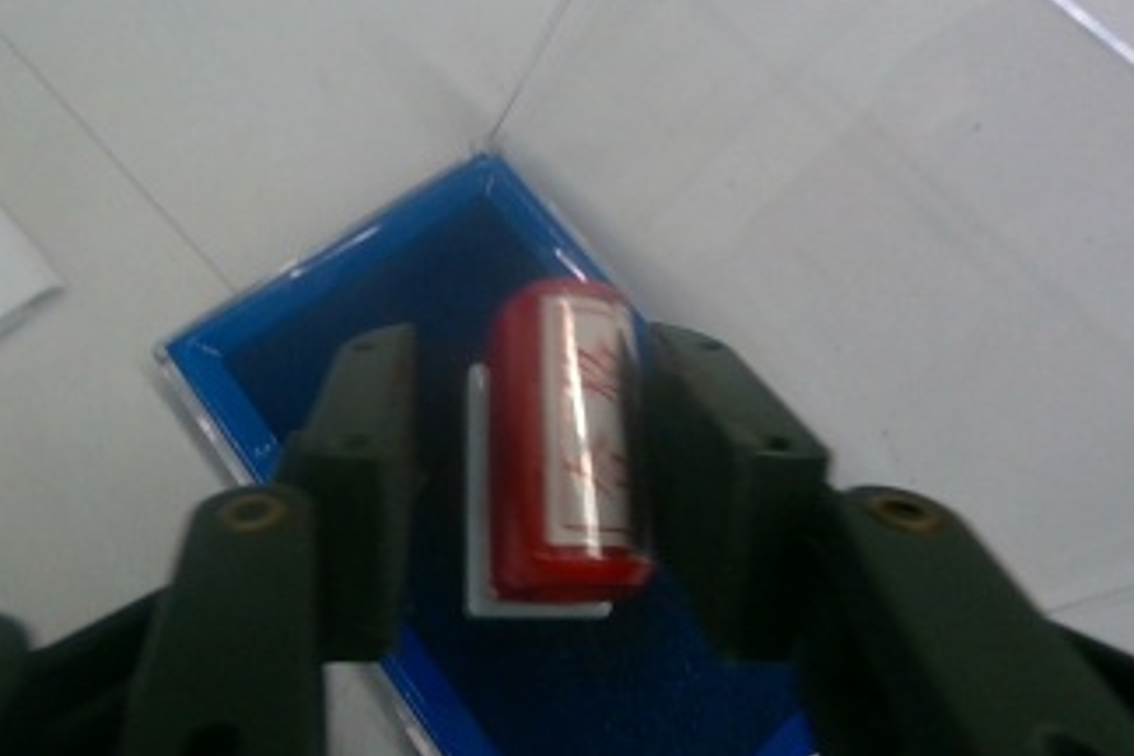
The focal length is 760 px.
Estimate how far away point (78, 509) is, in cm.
15.1
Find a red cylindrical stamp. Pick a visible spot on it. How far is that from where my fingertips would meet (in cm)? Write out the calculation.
Where the fingertips would meet: at (520, 404), depth ≈ 11.2 cm
Red cylindrical stamp: at (568, 558), depth ≈ 9.1 cm
Forward = object depth - fingertip depth = 9.1 - 11.2 = -2.1 cm
Right of the fingertips ≈ 0.4 cm
Down from the fingertips ≈ 1.7 cm
Total distance = √(forward² + right² + down²) = √((-2.1)² + 0.4² + 1.7²) = 2.7 cm
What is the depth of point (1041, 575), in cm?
16.1
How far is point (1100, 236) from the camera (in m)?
0.195
